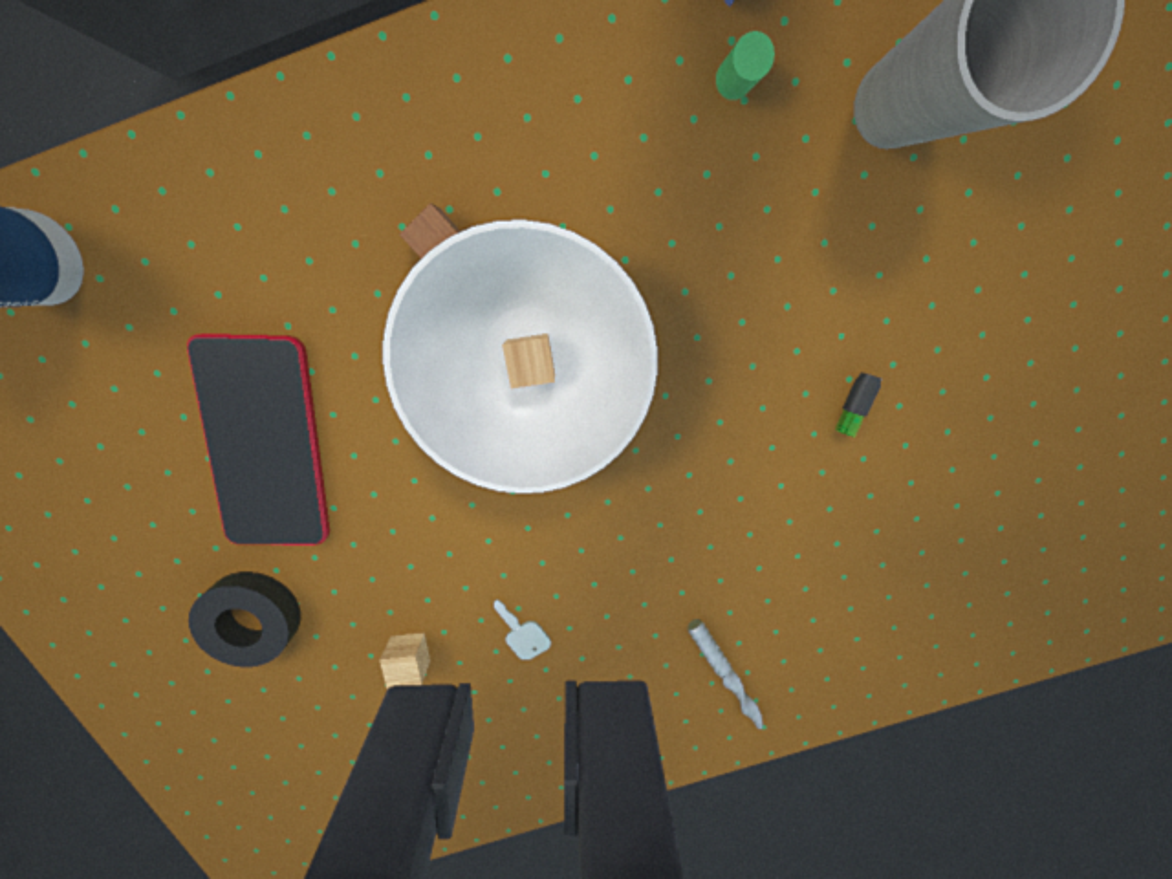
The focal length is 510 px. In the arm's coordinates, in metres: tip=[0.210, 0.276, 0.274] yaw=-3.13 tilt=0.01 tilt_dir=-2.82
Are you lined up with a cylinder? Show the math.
Cylinder: at (744, 65)
Spot straight below the gripper: (549, 403)
Gap right in the image ~ 0.103 m
Gap up in the image ~ 0.181 m
Image right, in the arm's axes = (cos(yaw), sin(yaw)) = (cos(-3.13), sin(-3.13)) = (-1.000, -0.012)
Image up, in the arm's axes = (-sin(yaw), cos(yaw)) = (0.012, -1.000)
Move = gap right * image right + gap up * image up = 0.103 * (-1.000, -0.012) + 0.181 * (0.012, -1.000) = (-0.101, -0.182) m
Goal = tip + move = (0.210, 0.276) + (-0.101, -0.182) = (0.109, 0.094) m
Length of the move = sqrt((-0.101)**2 + (-0.182)**2) = 0.208 m
Lined up (within 0.02 m)? 0.208 >= 0.02, so no
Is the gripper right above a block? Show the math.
Block: at (528, 361)
Spot straight below the gripper: (549, 403)
Gap right in the image ~ -0.012 m
Gap up in the image ~ 0.031 m
Image right, in the arm's axes = (cos(yaw), sin(yaw)) = (cos(-3.13), sin(-3.13)) = (-1.000, -0.012)
Image up, in the arm's axes = (-sin(yaw), cos(yaw)) = (0.012, -1.000)
Move = gap right * image right + gap up * image up = -0.012 * (-1.000, -0.012) + 0.031 * (0.012, -1.000) = (0.012, -0.031) m
Goal = tip + move = (0.210, 0.276) + (0.012, -0.031) = (0.222, 0.245) m
Length of the move = sqrt(0.012**2 + (-0.031)**2) = 0.033 m
Lined up (within 0.02 m)? 0.033 >= 0.02, so no
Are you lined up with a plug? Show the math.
Plug: at (857, 403)
Spot straight below the gripper: (549, 403)
Gap right in the image ~ 0.202 m
Gap up in the image ~ -0.001 m
Image right, in the arm's axes = (cos(yaw), sin(yaw)) = (cos(-3.13), sin(-3.13)) = (-1.000, -0.012)
Image up, in the arm's axes = (-sin(yaw), cos(yaw)) = (0.012, -1.000)
Move = gap right * image right + gap up * image up = 0.202 * (-1.000, -0.012) + (-0.001) * (0.012, -1.000) = (-0.202, -0.001) m
Goal = tip + move = (0.210, 0.276) + (-0.202, -0.001) = (0.008, 0.275) m
Length of the move = sqrt((-0.202)**2 + (-0.001)**2) = 0.202 m
Lined up (within 0.02 m)? 0.202 >= 0.02, so no
